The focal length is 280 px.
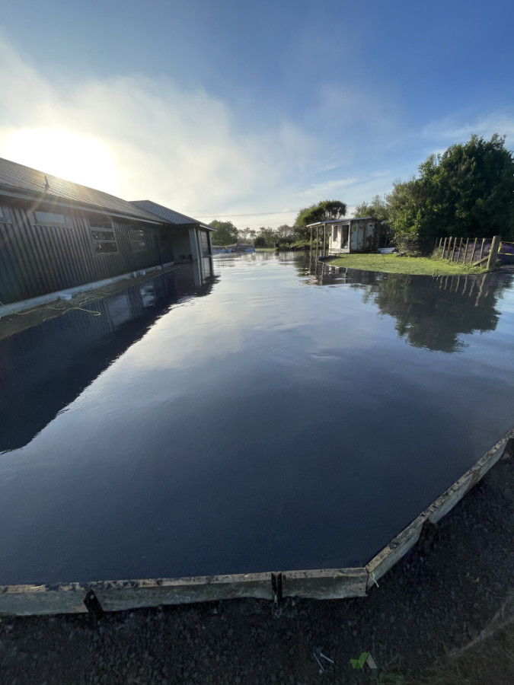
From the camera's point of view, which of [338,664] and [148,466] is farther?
[148,466]

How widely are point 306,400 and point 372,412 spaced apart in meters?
0.72

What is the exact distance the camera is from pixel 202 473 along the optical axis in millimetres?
2277

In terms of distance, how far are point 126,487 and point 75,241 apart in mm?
10977

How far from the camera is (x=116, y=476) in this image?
2.28 m

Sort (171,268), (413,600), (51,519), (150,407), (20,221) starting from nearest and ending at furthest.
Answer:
(413,600), (51,519), (150,407), (20,221), (171,268)

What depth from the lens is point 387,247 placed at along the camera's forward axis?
98.2ft

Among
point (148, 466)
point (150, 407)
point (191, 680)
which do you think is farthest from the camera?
point (150, 407)

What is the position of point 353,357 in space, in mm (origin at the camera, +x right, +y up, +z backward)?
(1519, -233, -4332)

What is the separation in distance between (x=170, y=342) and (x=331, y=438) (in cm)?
365

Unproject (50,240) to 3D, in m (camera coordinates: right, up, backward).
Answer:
(-6.74, 3.34, -9.00)

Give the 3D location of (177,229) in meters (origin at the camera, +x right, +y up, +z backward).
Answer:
(-6.79, 9.60, -23.42)

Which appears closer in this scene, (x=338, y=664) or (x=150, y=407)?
(x=338, y=664)

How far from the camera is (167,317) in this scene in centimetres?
710

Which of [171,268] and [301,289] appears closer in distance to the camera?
[301,289]

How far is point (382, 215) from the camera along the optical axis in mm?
35656

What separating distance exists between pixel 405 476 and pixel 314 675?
137 centimetres

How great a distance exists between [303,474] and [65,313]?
326 inches

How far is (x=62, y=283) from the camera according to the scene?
9539mm

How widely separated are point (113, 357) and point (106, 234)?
33.2ft

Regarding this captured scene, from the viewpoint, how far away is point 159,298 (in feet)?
31.1

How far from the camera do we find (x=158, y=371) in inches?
162

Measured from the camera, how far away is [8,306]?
7512 millimetres
